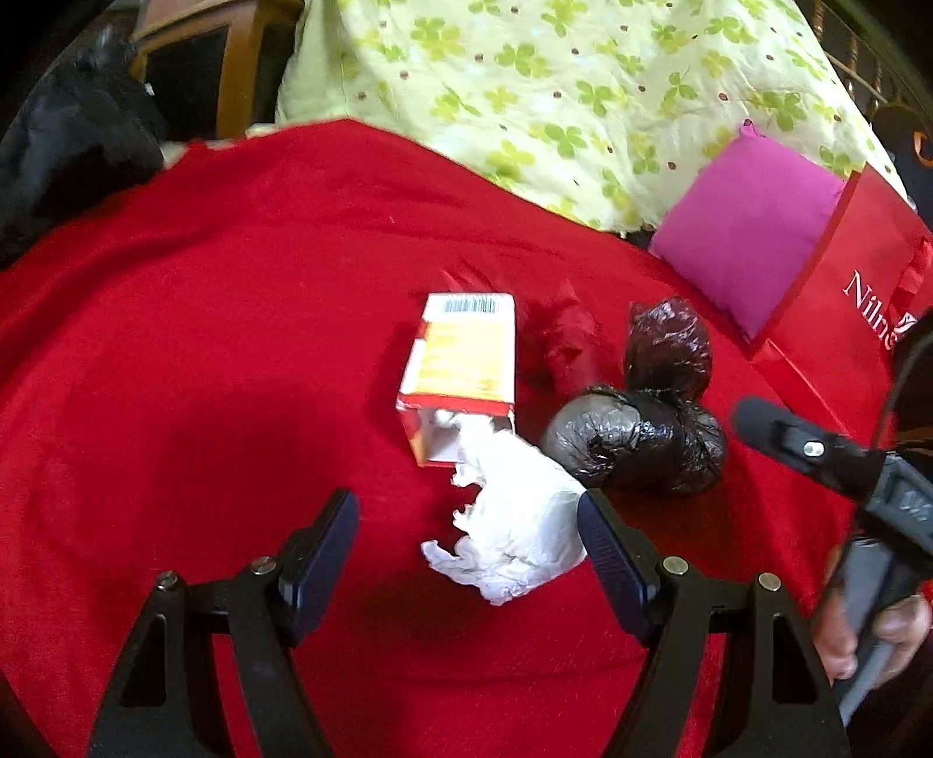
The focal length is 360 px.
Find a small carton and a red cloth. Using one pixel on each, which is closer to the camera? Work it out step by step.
Small carton: at (461, 361), depth ≈ 16.2 cm
Red cloth: at (205, 346), depth ≈ 18.5 cm
Comparison: 16.2 < 18.5
Closer: small carton
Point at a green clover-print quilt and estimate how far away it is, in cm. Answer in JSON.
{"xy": [594, 109], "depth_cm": 59.2}
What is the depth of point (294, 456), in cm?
15.6
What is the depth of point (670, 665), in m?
0.041
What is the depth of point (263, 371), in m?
0.184
